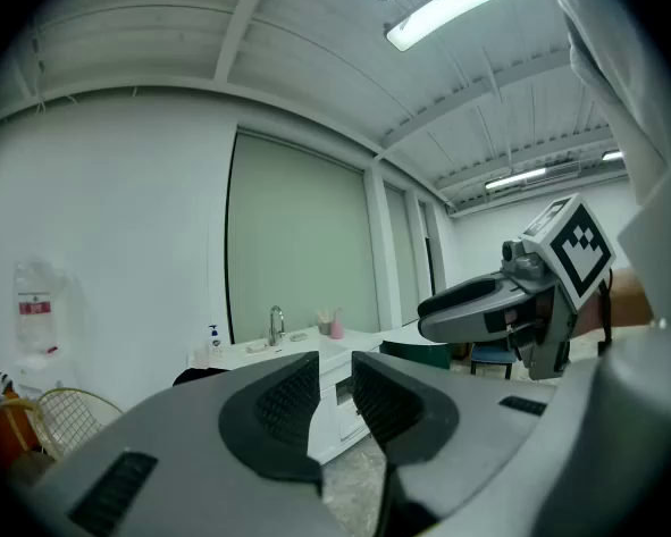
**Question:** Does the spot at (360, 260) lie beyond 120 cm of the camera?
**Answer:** Yes.

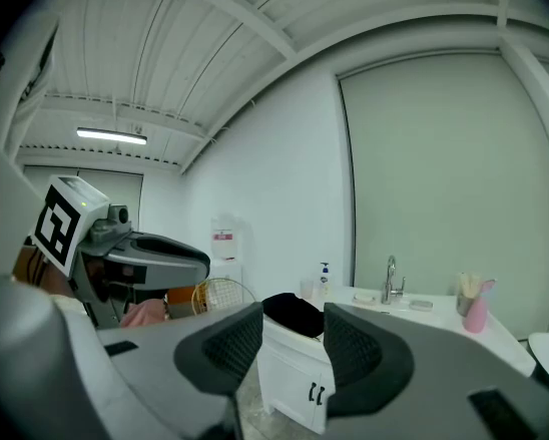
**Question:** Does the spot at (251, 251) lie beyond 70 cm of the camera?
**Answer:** Yes.

